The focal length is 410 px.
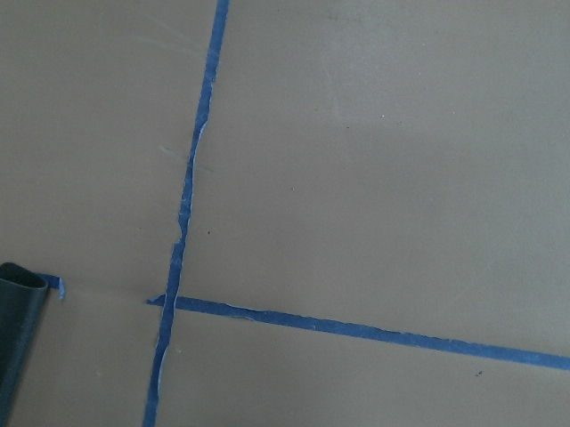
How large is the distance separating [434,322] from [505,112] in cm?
17.4

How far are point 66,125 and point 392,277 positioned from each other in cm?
28.8

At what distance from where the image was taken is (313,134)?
1.074 ft

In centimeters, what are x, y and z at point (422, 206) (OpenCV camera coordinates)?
(10.7, -0.4, 32.2)

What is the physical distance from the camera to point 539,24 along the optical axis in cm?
32.8

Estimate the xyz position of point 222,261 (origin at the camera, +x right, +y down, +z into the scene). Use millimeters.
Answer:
(-50, 39, 324)

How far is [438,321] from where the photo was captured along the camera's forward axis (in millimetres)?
317

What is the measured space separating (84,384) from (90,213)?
135 mm

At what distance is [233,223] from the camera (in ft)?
1.067

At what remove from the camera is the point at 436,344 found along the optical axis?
31.5 centimetres

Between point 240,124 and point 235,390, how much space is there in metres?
0.209

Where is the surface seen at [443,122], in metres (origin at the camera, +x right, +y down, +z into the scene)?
(0.125, -0.071, 0.325)

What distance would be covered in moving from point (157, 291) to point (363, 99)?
223 millimetres

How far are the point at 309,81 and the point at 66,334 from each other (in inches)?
10.95

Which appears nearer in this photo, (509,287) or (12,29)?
(509,287)

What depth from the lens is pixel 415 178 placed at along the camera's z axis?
323 millimetres

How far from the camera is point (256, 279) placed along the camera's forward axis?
1.057 ft

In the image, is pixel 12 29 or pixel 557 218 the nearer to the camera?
pixel 557 218

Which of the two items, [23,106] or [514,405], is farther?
[23,106]

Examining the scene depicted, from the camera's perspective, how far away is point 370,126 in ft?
1.071

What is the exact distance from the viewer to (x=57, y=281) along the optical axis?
327mm
